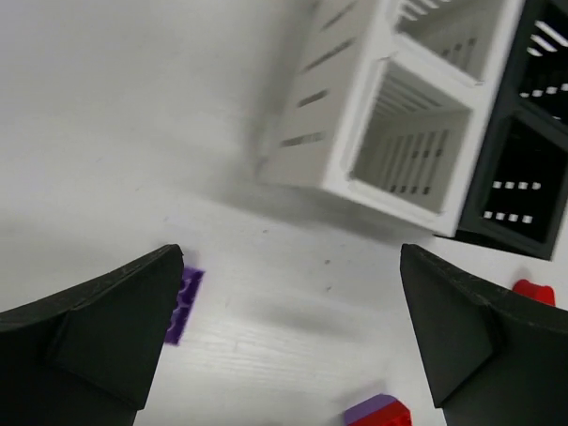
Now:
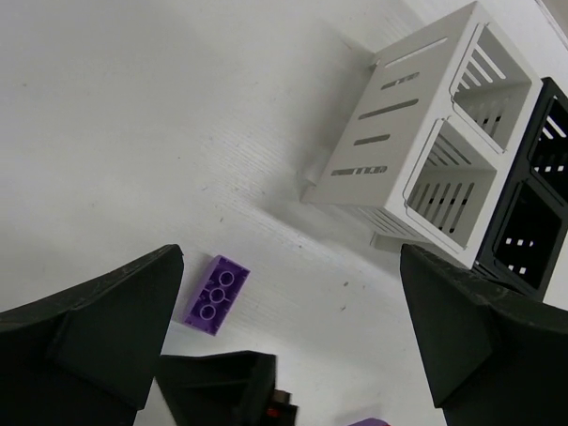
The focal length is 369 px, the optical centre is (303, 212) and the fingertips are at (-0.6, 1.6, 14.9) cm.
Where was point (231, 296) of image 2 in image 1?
[190, 302]
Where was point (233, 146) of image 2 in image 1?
[163, 133]
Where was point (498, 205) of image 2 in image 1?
[480, 151]
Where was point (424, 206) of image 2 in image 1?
[396, 165]
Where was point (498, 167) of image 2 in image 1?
[475, 104]
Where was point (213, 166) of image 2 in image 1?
[144, 160]
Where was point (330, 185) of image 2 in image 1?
[279, 159]
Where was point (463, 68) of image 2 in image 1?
out of view
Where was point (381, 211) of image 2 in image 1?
[322, 190]
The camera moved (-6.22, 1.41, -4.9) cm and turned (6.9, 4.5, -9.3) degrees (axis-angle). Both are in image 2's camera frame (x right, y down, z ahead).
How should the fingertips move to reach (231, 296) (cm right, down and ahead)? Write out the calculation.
In image 1: (190, 302)
Lens distortion: small
With the camera's turn undone = (190, 302) rotated by (-6.9, -4.5, 9.3) degrees = (135, 331)
Shift in x = 135 - 231 = -96 px
Pixels from centre = 135 - 303 = -168 px
Depth = (focal length × move right - pixels from centre × move ahead) / shift = (369 × (-6.22) - (-168) × (-4.9)) / (-96) = (-2295.18 - 823.2) / (-96) = -3118.38 / (-96) = 32.5 cm
Right of the camera = (x - centre x) × depth / focal length = (231 - 303) × 32.5 / 369 = -6.3 cm
Down from the camera = (y - centre y) × depth / focal length = (296 - 212) × 32.5 / 369 = 7.4 cm
Offset = (right, down, depth) - fingertips = (-6.3, 7.4, 32.5) - (-0.6, 1.6, 14.9) = (-5.7, 5.8, 17.6) cm
Between the fingers? no
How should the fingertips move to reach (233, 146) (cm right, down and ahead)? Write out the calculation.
In image 1: (163, 133)
Lens distortion: small
With the camera's turn undone = (163, 133) rotated by (-6.9, -4.5, 9.3) degrees = (144, 153)
Shift in x = 144 - 233 = -89 px
Pixels from centre = 144 - 303 = -159 px
Depth = (focal length × move right - pixels from centre × move ahead) / shift = (369 × (-6.22) - (-159) × (-4.9)) / (-89) = (-2295.18 - 779.1) / (-89) = -3074.28 / (-89) = 34.5 cm
Right of the camera = (x - centre x) × depth / focal length = (233 - 303) × 34.5 / 369 = -6.5 cm
Down from the camera = (y - centre y) × depth / focal length = (146 - 212) × 34.5 / 369 = -6.2 cm
Offset = (right, down, depth) - fingertips = (-6.5, -6.2, 34.5) - (-0.6, 1.6, 14.9) = (-5.9, -7.8, 19.6) cm
Between the fingers? no
